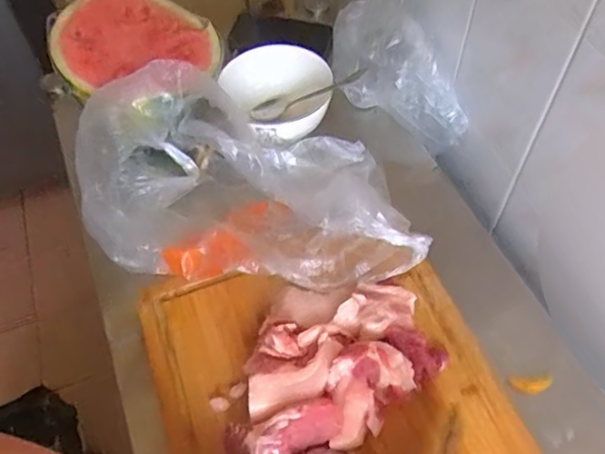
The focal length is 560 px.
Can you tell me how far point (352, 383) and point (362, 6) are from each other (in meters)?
0.479

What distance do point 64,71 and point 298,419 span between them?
43.4 centimetres

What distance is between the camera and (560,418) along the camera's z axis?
1.690 feet

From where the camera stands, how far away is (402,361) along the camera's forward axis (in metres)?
0.476

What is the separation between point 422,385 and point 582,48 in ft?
1.061

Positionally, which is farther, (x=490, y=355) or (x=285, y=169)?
(x=285, y=169)

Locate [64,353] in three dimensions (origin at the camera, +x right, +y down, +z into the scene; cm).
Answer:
(-61.6, 32.8, 144.8)

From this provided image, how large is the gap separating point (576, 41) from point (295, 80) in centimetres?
34.3

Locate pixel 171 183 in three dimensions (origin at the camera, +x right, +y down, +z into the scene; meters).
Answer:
(-0.146, -0.048, 0.623)

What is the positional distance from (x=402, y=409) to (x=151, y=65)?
413 mm

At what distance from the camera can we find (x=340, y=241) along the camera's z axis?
569mm

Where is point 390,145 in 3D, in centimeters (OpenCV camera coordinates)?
(11.1, -10.3, 71.2)

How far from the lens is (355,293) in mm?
529

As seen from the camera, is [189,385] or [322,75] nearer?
[189,385]

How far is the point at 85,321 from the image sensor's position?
1.484 meters

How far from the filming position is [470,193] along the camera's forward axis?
709 mm

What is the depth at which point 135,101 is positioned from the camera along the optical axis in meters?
0.591

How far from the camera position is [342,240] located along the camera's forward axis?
0.569 meters

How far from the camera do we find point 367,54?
26.94 inches

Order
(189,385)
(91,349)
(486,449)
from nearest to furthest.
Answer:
(486,449), (189,385), (91,349)

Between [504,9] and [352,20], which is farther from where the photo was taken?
[352,20]

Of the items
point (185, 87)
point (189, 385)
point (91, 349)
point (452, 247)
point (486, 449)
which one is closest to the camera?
point (486, 449)

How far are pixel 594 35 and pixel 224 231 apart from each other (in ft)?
1.237
